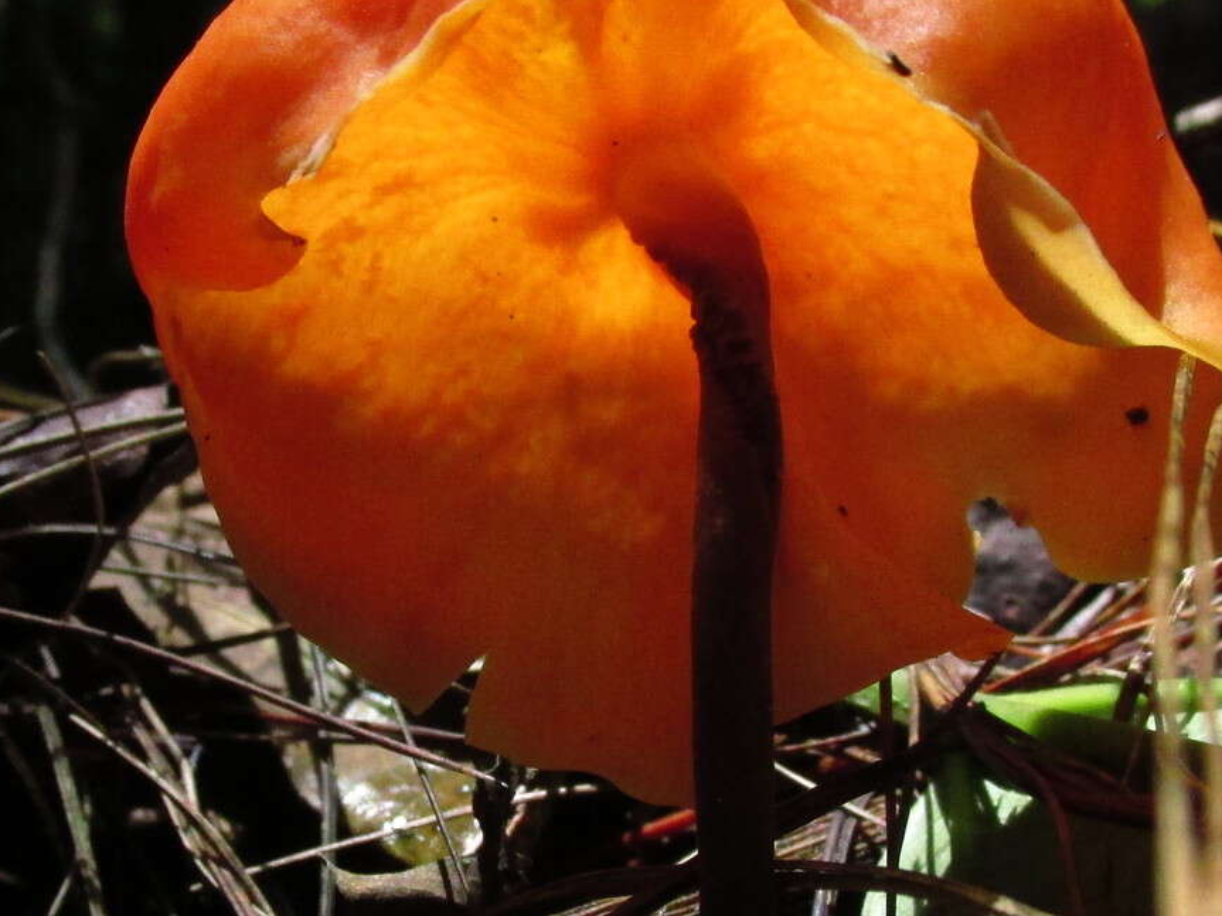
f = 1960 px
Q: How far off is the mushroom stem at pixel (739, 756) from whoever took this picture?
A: Around 7.0 centimetres.
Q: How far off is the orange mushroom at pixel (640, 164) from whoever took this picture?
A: Around 7.9 centimetres.
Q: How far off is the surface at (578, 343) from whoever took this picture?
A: Around 8.6 centimetres.
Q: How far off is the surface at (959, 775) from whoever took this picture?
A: Around 8.3 centimetres.
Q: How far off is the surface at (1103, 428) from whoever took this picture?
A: Around 7.9 centimetres.
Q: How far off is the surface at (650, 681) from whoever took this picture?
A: Around 8.5 centimetres.
